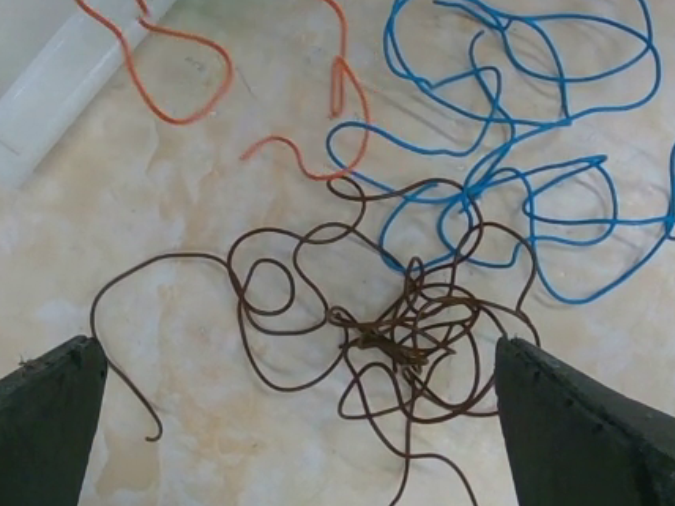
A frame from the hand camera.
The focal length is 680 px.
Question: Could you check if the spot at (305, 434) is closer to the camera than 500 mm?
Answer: Yes

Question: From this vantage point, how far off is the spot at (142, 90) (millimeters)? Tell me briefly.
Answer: Around 323 mm.

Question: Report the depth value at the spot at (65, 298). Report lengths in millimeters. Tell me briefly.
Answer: About 313 mm.

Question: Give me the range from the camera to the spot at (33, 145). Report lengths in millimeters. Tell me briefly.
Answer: 288 mm.

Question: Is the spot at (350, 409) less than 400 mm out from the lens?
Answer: Yes

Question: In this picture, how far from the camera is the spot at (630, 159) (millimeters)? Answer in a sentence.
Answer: It's about 324 mm away.

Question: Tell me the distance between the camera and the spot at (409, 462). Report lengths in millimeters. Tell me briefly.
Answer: Close to 308 mm.

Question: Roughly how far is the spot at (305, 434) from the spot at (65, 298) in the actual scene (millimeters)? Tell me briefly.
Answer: ~129 mm

